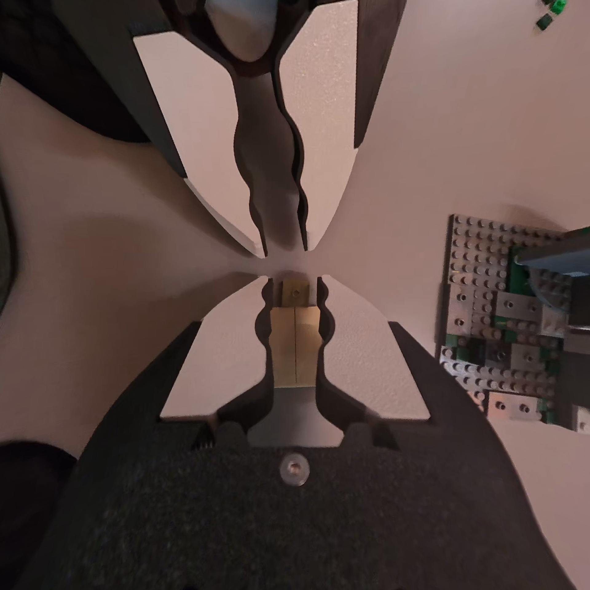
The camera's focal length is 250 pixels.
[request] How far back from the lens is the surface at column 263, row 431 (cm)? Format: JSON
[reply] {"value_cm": 15.2}
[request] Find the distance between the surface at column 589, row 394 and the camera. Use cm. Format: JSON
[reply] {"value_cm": 14.5}
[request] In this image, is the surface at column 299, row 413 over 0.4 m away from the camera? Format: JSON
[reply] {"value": false}
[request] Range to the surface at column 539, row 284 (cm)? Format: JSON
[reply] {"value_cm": 15.9}
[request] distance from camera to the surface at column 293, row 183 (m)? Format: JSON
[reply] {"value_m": 0.162}
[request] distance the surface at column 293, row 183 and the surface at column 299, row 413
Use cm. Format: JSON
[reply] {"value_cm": 14.7}
